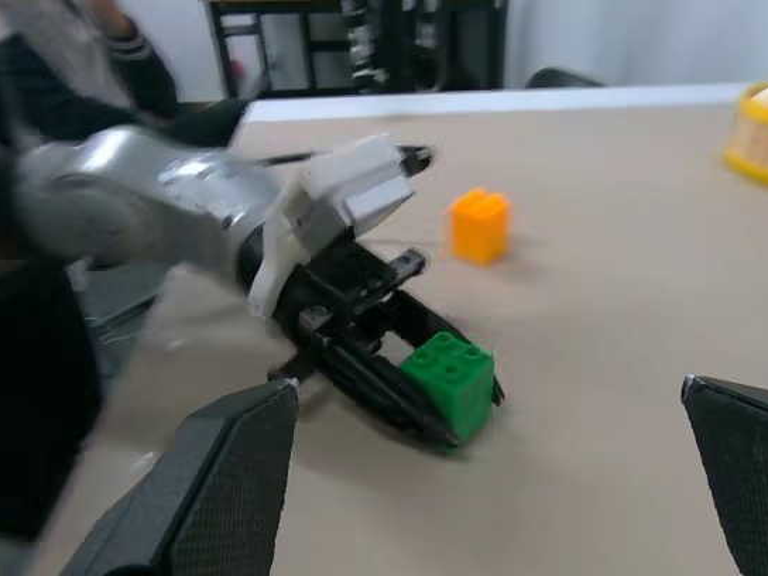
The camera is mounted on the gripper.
When rendering a z-buffer whose values increase with distance from the camera, which has the smaller value, the green cube at (451, 367) or the orange-yellow cube at (479, 215)?
=> the green cube
If the items were numbered upward starting from the bottom of the picture, which of the green cube at (451, 367) or the orange-yellow cube at (479, 215) gets the smaller number?
=> the green cube
